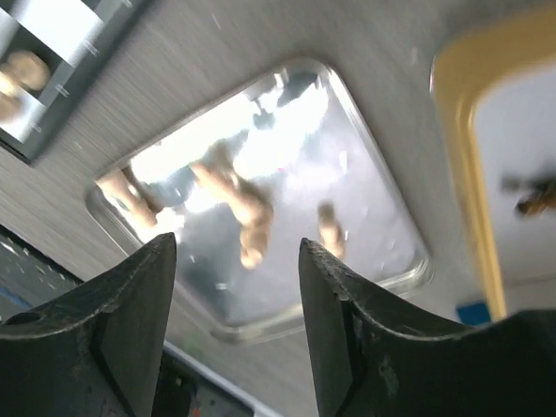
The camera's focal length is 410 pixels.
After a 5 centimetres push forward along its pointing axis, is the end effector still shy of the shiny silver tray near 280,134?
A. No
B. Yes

B

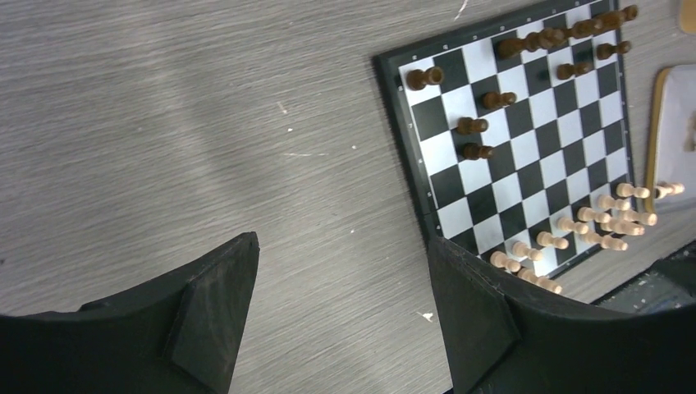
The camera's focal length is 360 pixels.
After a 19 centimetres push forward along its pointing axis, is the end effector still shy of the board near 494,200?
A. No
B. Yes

A

